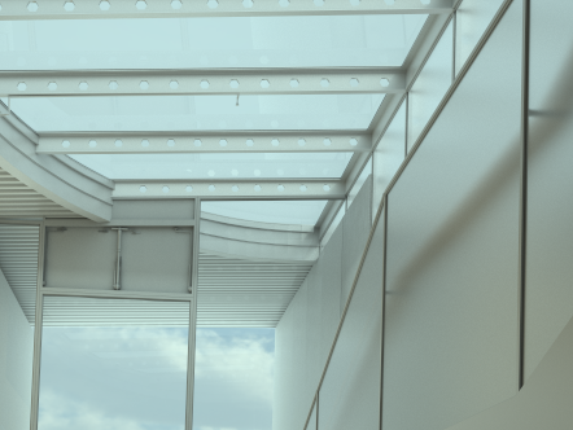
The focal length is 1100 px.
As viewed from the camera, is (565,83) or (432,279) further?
(432,279)

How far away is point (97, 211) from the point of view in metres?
14.3

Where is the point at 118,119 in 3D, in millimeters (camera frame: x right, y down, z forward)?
(-1867, -1021, 12714)

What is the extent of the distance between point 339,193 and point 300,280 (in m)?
1.26

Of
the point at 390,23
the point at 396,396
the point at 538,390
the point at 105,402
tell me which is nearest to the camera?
the point at 538,390

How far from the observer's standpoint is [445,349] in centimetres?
322

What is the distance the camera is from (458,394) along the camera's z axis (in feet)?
9.96

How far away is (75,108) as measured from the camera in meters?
12.3

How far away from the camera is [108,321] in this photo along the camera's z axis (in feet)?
46.5

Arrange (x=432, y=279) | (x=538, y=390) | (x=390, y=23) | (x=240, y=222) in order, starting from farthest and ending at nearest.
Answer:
(x=240, y=222) → (x=390, y=23) → (x=432, y=279) → (x=538, y=390)

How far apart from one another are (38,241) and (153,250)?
4.91 ft

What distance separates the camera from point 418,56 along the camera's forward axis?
11.4 metres

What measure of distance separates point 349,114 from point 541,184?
34.2 ft

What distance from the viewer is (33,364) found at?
1388 cm

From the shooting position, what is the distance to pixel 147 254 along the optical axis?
1456 cm

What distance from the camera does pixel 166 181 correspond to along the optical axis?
14.8 metres

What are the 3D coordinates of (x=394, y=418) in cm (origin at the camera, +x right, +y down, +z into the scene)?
(38, 69, 378)

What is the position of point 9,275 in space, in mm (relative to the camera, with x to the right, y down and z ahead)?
(-3556, 737, 14215)

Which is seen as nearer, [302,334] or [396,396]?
[396,396]

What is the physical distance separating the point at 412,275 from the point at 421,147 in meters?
0.41

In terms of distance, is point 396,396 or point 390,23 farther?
point 390,23

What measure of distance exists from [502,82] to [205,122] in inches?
398

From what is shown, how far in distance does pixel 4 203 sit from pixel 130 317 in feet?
6.90
